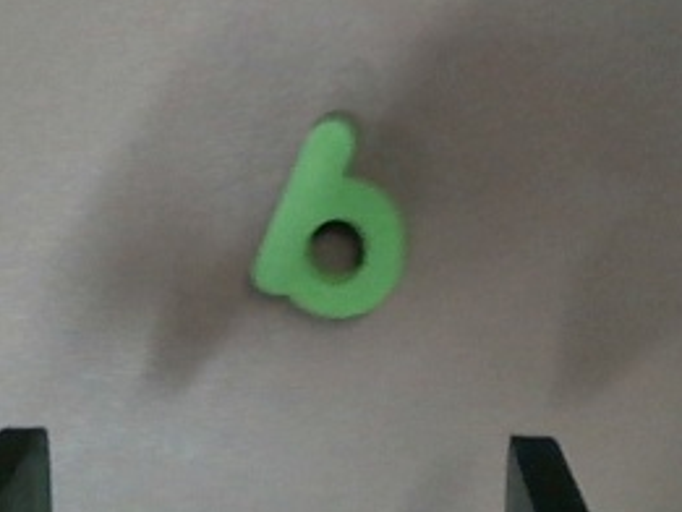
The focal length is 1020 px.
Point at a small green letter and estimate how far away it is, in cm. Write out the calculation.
Pixel: (322, 199)
Edge pixels: (283, 197), (403, 249)
Size in pixels = √((403 - 283)² + (249 - 197)²) = 131 px
True size ≈ 2.3 cm
Depth = focal length · true size / size in pixels = 1020 · 2.3 / 131 = 17.9 cm
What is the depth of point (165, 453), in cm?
19.0
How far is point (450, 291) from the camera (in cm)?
18.4
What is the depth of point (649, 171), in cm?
17.9
